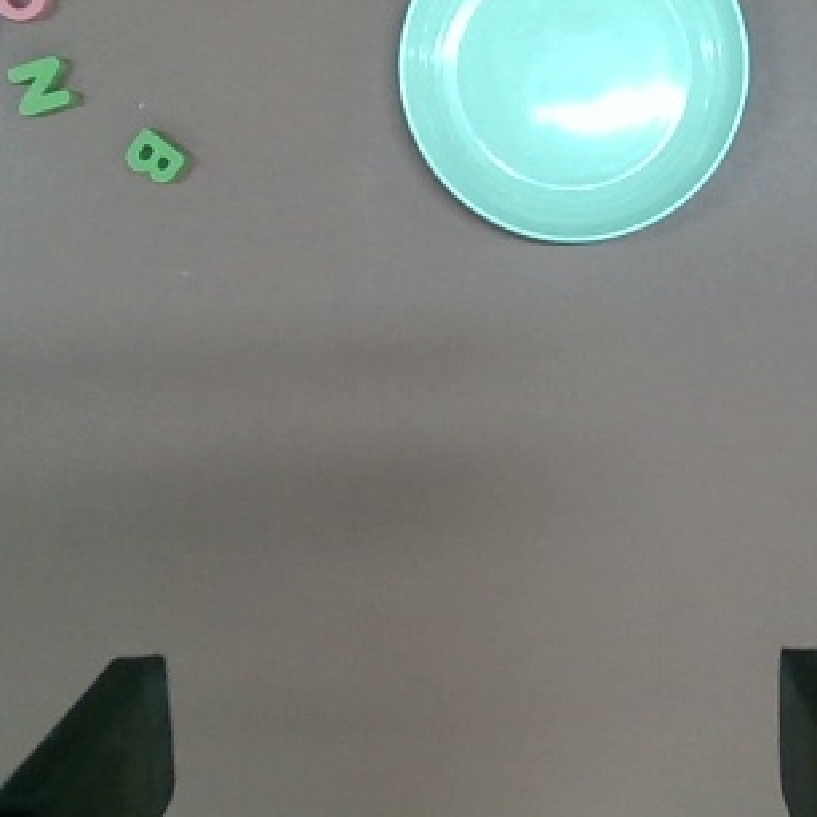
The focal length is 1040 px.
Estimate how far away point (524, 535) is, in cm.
62.5
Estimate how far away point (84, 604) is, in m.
0.63
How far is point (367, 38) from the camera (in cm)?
60.7
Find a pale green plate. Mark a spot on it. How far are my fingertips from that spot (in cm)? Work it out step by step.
Where the fingertips would meet: pixel (475, 668), depth ≈ 16.4 cm
Pale green plate: pixel (575, 49), depth ≈ 60.0 cm
Ahead = object depth - fingertip depth = 60.0 - 16.4 = 43.6 cm
Right of the fingertips ≈ 3.0 cm
Down from the fingertips ≈ -20.1 cm
Distance = √(ahead² + right² + down²) = √(43.6² + 3.0² + (-20.1)²) = 48.1 cm
